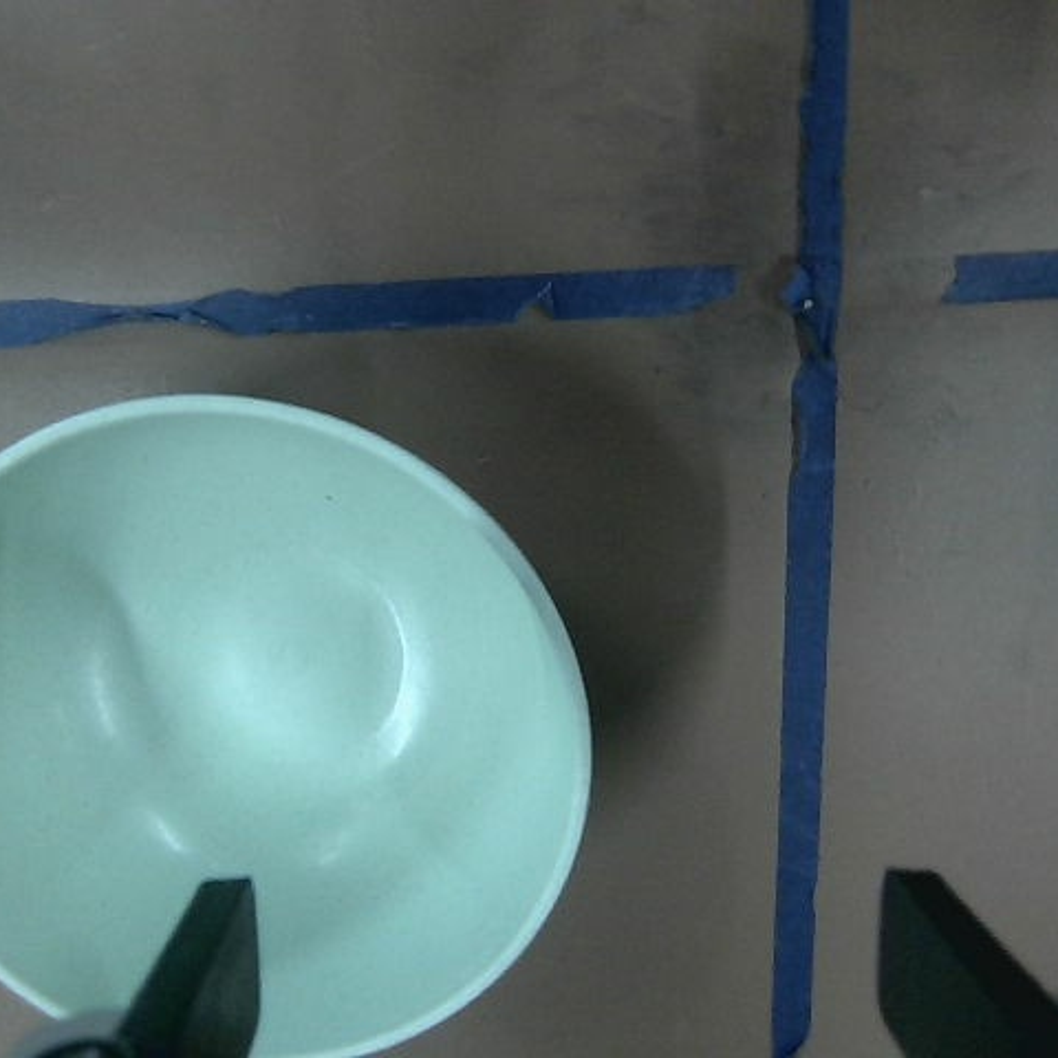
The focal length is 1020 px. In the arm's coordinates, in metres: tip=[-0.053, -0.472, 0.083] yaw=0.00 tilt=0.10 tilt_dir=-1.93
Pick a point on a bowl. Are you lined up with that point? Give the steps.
Bowl: pixel (201, 638)
Where the gripper would land: (559, 816)
Offset right in the picture ≈ -0.081 m
Offset up in the picture ≈ 0.019 m
Picture right, in the arm's axes = (cos(yaw), sin(yaw)) = (cos(0.00), sin(0.00)) = (1.000, 0.000)
Picture up, in the arm's axes = (-sin(yaw), cos(yaw)) = (0.000, 1.000)
Move = offset right · picture right + offset up · picture up = -0.081 · (1.000, 0.000) + 0.019 · (0.000, 1.000) = (-0.081, 0.019) m
Target = tip + move = (-0.053, -0.472) + (-0.081, 0.019) = (-0.134, -0.453) m
Length of the move = √((-0.081)² + 0.019²) = 0.083 m
Lined up (within 0.02 m)? 0.083 ≥ 0.02, so no
